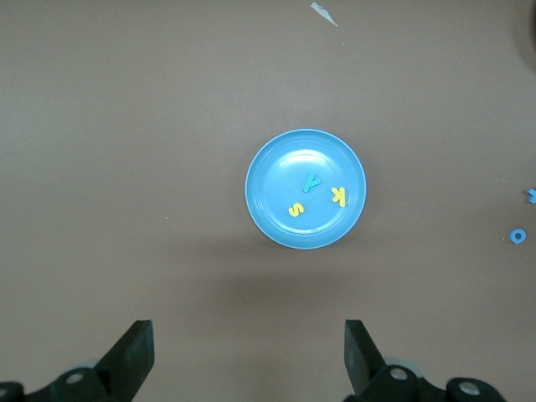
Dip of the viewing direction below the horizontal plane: 84 degrees
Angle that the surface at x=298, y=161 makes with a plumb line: 89 degrees
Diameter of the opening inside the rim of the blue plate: 18.6 centimeters
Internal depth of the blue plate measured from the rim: 1.7 centimeters
